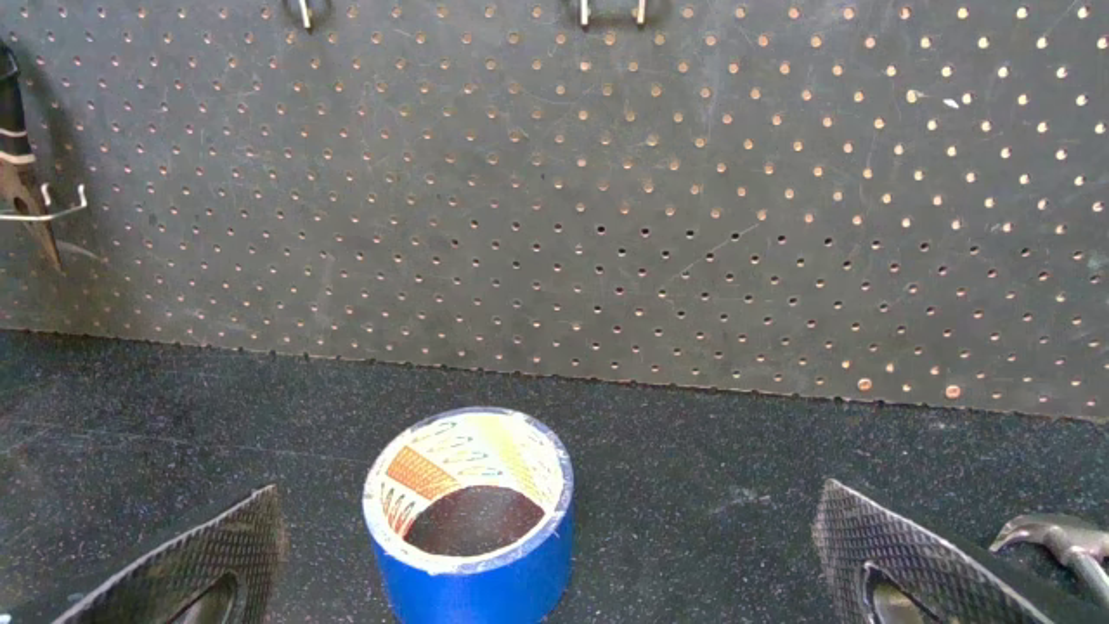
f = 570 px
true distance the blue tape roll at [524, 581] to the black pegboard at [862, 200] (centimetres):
25.6
